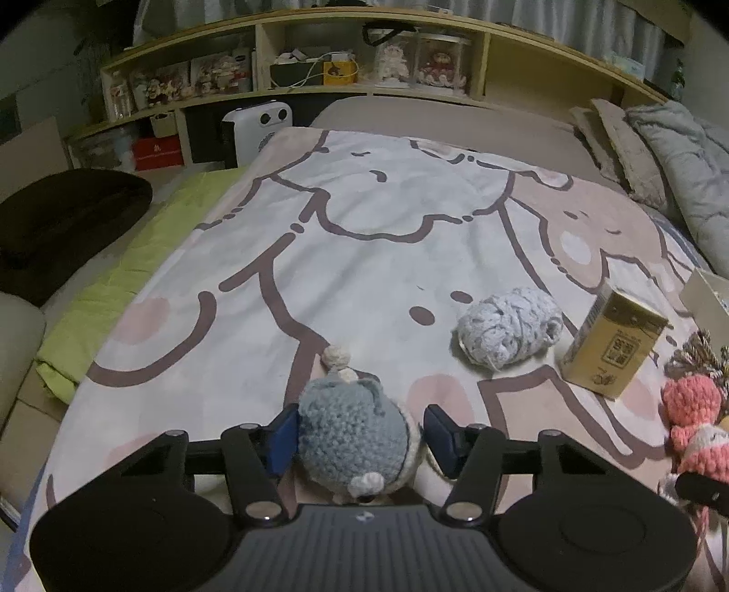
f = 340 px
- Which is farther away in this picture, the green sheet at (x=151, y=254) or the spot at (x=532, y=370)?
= green sheet at (x=151, y=254)
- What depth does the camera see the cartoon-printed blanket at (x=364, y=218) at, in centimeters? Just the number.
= 32.7
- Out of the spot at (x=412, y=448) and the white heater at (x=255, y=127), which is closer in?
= spot at (x=412, y=448)
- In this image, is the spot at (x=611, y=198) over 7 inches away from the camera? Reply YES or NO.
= YES
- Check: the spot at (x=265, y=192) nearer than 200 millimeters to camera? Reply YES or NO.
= NO
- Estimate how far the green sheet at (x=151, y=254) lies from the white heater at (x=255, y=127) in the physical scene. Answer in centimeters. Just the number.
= 55.4
